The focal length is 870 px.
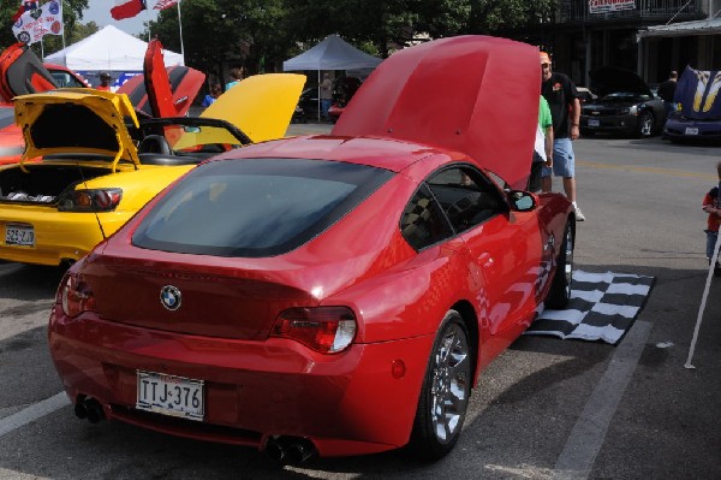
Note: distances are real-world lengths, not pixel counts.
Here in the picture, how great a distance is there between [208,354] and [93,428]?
3.85ft

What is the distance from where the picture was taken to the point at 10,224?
6609mm

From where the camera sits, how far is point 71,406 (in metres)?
4.37

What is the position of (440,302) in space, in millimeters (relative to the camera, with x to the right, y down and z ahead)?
(333, 261, 3621)

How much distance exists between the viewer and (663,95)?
2242 centimetres

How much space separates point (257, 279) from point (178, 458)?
103 cm

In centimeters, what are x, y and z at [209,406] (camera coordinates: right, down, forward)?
(-57, 62, 327)

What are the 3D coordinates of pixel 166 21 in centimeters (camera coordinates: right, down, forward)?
(-1557, -1754, 6962)

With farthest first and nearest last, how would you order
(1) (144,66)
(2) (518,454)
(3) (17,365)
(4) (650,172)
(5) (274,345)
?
(4) (650,172)
(1) (144,66)
(3) (17,365)
(2) (518,454)
(5) (274,345)

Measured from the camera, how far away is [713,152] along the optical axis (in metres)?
17.8

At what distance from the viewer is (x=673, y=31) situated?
27688mm

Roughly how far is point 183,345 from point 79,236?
3339mm

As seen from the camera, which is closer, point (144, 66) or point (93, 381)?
point (93, 381)

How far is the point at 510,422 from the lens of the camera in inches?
164

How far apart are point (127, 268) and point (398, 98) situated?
13.4 ft

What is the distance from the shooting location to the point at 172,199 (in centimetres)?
412

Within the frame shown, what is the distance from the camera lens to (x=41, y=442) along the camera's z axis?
3949 millimetres

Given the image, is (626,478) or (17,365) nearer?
(626,478)

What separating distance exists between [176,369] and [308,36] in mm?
35739

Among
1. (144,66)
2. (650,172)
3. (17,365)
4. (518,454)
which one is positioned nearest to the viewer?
(518,454)

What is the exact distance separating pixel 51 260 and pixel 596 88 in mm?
18639

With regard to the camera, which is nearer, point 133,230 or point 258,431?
point 258,431

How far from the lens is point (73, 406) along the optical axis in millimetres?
4070
